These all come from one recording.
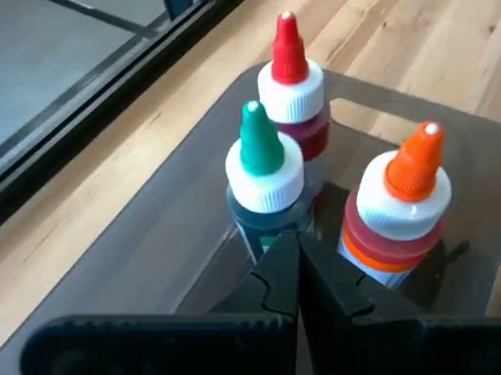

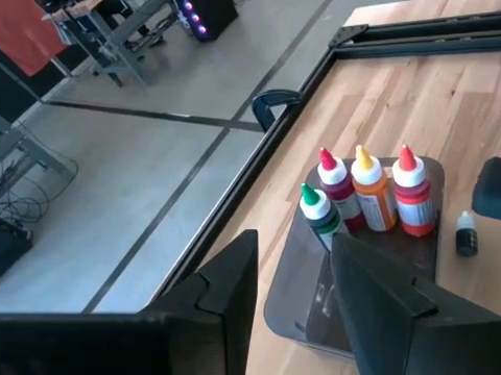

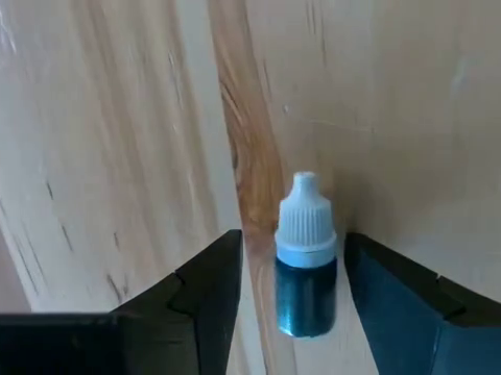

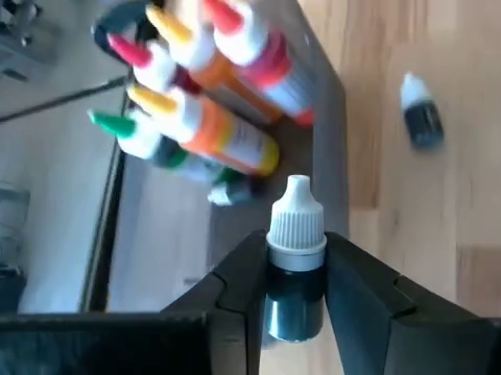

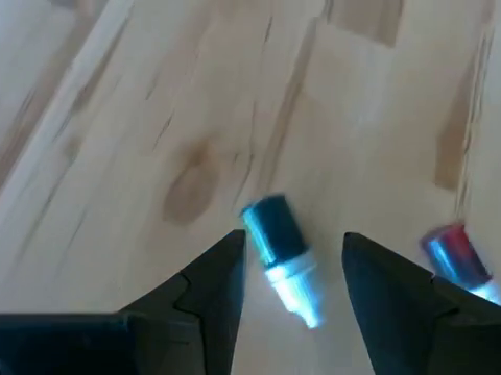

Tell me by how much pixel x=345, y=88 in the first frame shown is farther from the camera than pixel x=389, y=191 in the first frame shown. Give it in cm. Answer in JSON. {"value_cm": 14.9}
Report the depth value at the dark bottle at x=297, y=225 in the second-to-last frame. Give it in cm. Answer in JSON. {"value_cm": 8.9}
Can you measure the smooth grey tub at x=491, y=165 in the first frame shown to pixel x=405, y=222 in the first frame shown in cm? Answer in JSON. {"value_cm": 14.4}
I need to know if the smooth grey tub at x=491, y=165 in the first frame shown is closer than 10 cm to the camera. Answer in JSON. {"value": false}
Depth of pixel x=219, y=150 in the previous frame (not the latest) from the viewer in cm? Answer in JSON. {"value_cm": 21.7}
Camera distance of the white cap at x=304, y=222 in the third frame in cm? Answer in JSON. {"value_cm": 9.4}
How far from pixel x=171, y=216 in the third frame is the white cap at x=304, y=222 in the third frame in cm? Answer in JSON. {"value_cm": 4.7}
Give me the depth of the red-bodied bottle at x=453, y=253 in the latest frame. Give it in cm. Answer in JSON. {"value_cm": 12.7}
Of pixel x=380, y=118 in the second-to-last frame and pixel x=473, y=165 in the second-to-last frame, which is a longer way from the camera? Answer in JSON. {"value": "pixel x=380, y=118 in the second-to-last frame"}
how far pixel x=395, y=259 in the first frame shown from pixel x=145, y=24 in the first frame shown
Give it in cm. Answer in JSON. {"value_cm": 211.5}
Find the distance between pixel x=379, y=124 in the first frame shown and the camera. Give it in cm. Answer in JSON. {"value_cm": 24.2}
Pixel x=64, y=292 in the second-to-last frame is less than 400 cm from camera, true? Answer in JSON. {"value": true}
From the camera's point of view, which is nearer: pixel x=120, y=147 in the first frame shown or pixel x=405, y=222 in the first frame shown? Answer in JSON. {"value": "pixel x=405, y=222 in the first frame shown"}
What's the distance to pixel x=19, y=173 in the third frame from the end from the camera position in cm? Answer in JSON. {"value_cm": 11.9}
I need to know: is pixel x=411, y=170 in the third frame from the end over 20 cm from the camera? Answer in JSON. {"value": false}
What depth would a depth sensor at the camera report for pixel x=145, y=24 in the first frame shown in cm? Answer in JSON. {"value_cm": 191.2}
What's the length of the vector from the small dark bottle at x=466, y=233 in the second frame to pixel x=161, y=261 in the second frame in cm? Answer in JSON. {"value_cm": 161.9}
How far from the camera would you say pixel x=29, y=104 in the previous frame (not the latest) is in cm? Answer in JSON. {"value_cm": 304.5}
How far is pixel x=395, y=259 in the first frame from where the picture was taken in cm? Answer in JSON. {"value_cm": 12.6}
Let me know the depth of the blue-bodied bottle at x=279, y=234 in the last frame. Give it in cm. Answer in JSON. {"value_cm": 12.4}
